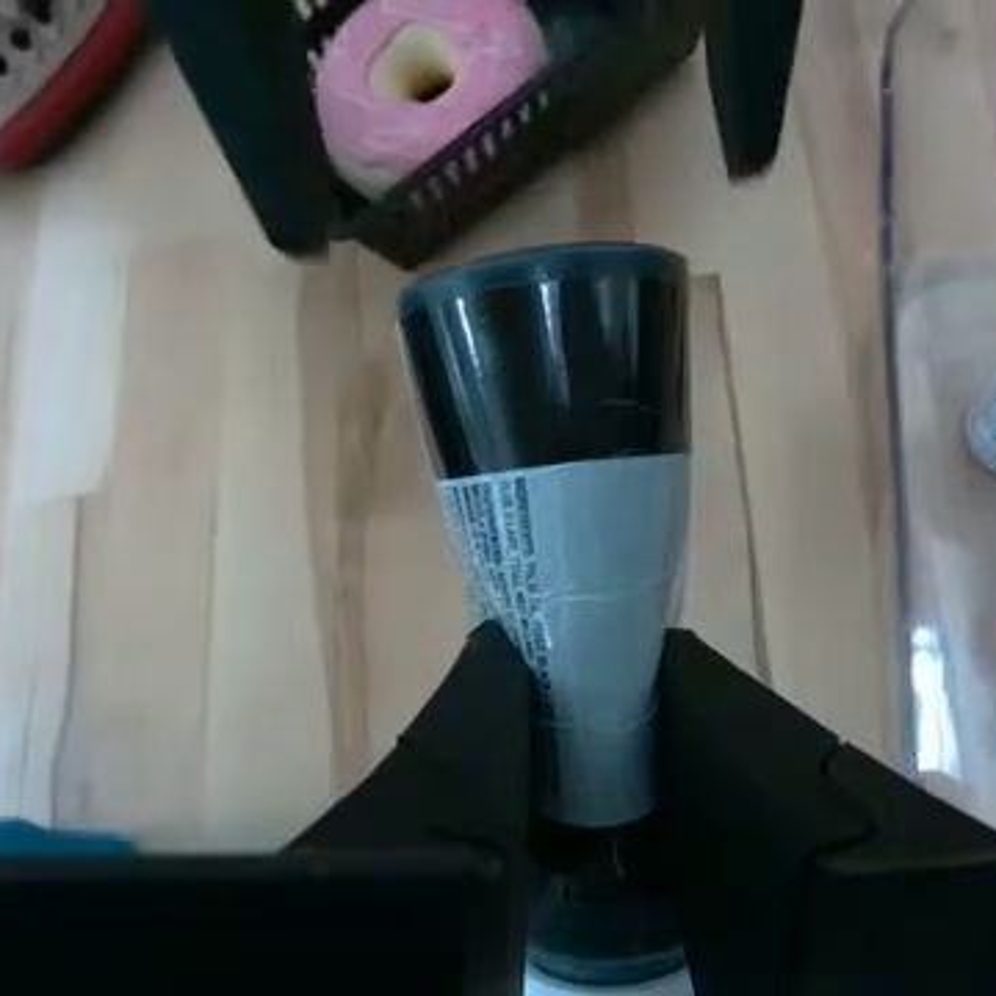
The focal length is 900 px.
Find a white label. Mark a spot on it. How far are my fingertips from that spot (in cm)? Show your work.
Where the fingertips would meet: at (597, 662), depth ≈ 11.0 cm
White label: at (565, 529), depth ≈ 8.9 cm
Ahead = object depth - fingertip depth = 8.9 - 11.0 = -2.1 cm
Right of the fingertips ≈ -0.5 cm
Down from the fingertips ≈ -1.7 cm
Total distance = √(ahead² + right² + down²) = √((-2.1)² + (-0.5)² + (-1.7)²) = 2.7 cm
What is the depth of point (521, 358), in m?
0.089
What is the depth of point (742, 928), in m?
0.070
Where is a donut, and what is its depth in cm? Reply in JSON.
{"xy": [430, 59], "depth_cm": 30.3}
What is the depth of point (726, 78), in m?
0.096
